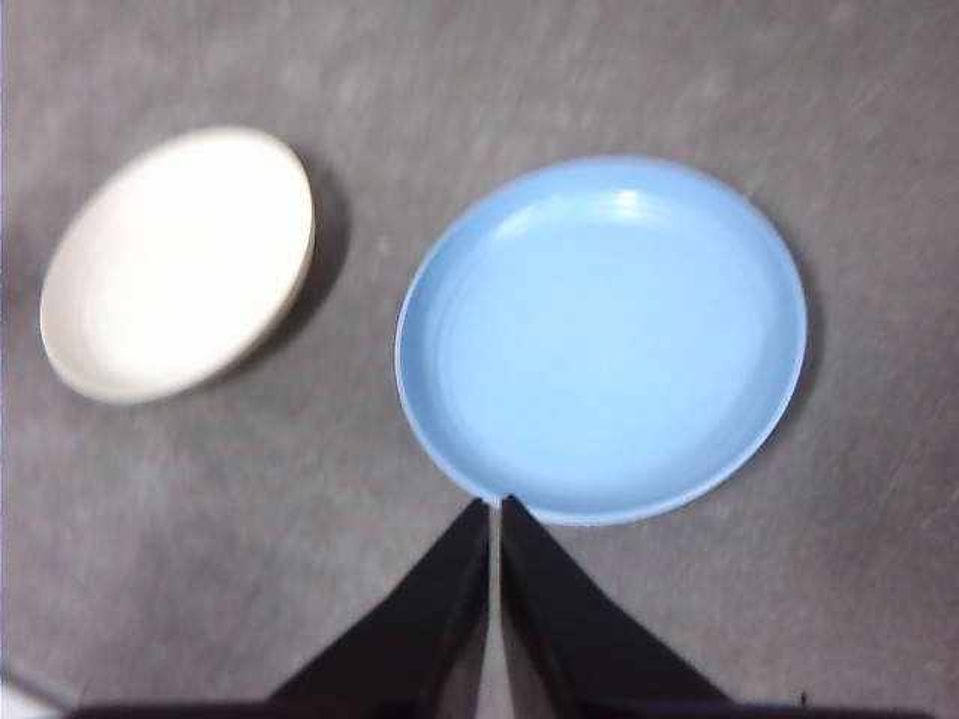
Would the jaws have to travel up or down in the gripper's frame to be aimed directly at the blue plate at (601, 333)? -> To aim directly at the blue plate at (601, 333), the end effector must shift, in its own frame, down.
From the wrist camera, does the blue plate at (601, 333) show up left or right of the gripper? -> Right for the blue plate at (601, 333).
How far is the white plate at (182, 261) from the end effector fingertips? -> Distance is 15.7 inches.
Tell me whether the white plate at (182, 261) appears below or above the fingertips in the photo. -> The white plate at (182, 261) appears above the fingertips in the photo.
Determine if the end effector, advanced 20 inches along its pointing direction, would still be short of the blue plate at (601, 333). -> No.
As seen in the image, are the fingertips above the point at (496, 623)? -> Yes.
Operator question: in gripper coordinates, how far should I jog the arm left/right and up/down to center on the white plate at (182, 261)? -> It's 8.1 inches to the left and 1.3 inches down in the gripper's frame.
